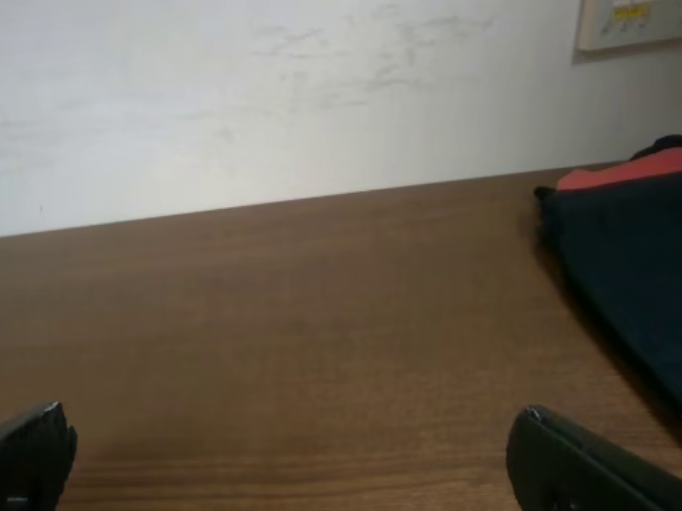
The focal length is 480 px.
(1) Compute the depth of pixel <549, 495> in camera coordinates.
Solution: around 8.6 cm
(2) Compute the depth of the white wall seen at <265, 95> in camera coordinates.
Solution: around 55.7 cm
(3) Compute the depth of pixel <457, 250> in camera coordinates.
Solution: around 48.2 cm
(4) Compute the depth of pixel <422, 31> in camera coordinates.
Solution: around 54.4 cm
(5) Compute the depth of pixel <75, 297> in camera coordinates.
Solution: around 46.0 cm
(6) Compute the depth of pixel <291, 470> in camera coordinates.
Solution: around 27.9 cm
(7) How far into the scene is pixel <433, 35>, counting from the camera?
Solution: around 54.6 cm
